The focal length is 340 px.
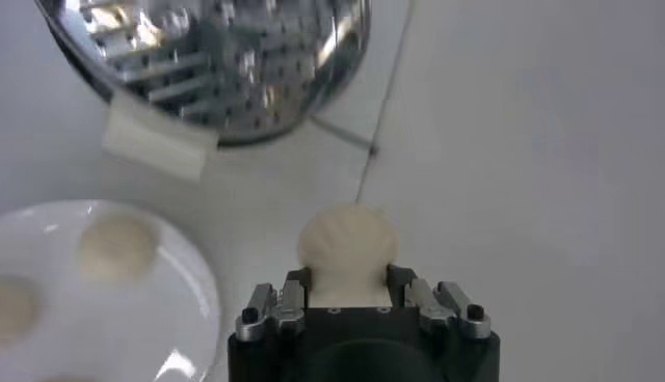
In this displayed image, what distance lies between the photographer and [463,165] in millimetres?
677

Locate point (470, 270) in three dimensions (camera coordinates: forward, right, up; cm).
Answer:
(66.2, 26.2, -14.1)

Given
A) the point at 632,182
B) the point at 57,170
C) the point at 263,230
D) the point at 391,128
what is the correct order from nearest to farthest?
the point at 57,170, the point at 263,230, the point at 391,128, the point at 632,182

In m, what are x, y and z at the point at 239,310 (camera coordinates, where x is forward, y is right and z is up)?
(0.483, -0.135, -0.160)

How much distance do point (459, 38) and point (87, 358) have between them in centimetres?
79.9

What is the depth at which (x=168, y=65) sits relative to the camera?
12.84 inches

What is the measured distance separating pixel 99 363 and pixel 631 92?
3.671 feet

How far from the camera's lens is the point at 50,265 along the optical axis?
15.30 inches

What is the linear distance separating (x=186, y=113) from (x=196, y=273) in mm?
221

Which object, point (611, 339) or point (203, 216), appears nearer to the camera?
point (203, 216)

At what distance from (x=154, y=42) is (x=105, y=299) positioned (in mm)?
306

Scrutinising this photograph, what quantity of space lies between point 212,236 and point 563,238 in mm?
701

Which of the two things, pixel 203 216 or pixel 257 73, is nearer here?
pixel 257 73

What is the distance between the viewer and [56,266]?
39.1cm

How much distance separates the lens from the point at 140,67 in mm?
315

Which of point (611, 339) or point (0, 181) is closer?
point (0, 181)

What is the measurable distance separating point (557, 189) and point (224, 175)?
67.0 cm

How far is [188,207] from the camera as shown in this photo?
1.510 ft

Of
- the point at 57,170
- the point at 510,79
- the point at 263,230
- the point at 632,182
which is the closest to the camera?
the point at 57,170

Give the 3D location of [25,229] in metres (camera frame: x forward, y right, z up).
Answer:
(0.374, -0.342, -0.036)

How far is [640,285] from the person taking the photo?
2.533 feet

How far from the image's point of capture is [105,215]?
40.6 cm

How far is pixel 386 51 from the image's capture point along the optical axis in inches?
23.93
